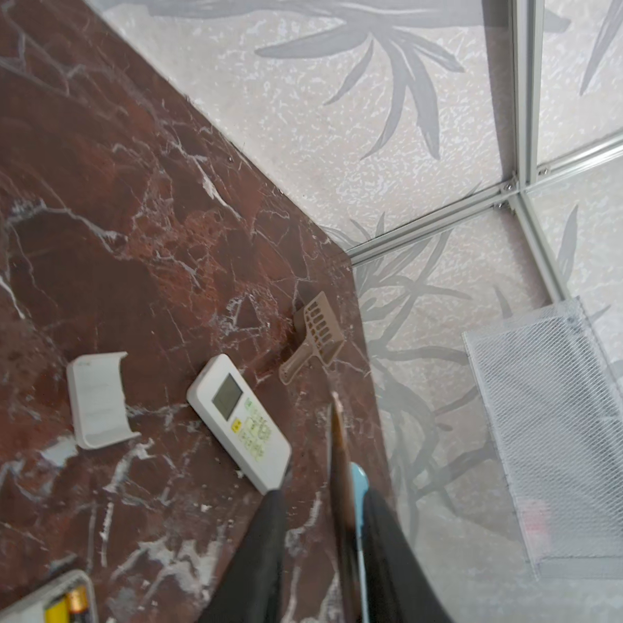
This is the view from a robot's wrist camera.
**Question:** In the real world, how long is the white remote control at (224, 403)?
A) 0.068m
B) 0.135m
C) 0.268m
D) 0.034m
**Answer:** B

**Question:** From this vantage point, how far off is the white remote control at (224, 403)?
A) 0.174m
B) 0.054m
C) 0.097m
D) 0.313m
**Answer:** D

